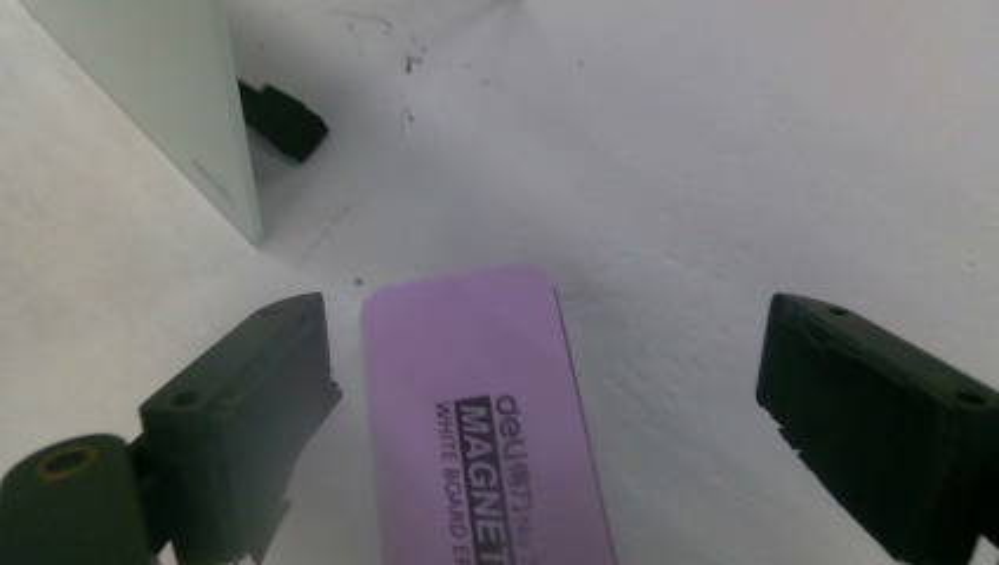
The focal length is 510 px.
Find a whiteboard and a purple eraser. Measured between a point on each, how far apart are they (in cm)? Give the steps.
Whiteboard: pixel (151, 48), depth: about 13.7 cm
Purple eraser: pixel (484, 460), depth: about 11.7 cm
Offset across the image: about 13.7 cm
Depth offset = 13.7 - 11.7 = 2.0 cm
Total distance = sqrt(offset across the image^2 + depth offset^2) = sqrt(13.7^2 + 2.0^2) = 13.8 cm
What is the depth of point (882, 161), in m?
0.175
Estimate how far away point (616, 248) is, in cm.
16.5
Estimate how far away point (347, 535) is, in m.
0.137
